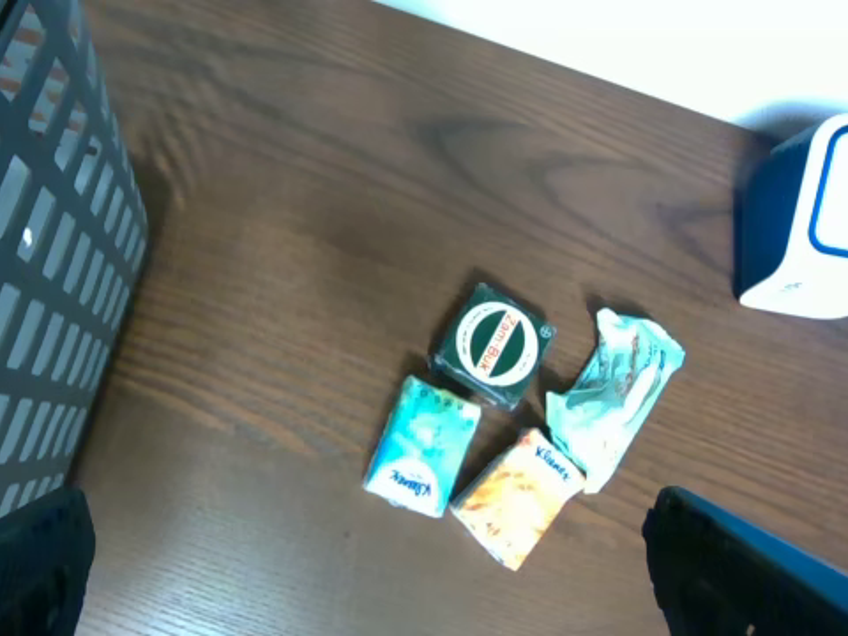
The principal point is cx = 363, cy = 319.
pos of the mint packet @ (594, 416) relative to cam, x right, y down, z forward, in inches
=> (5.7, 2.4, 14.3)
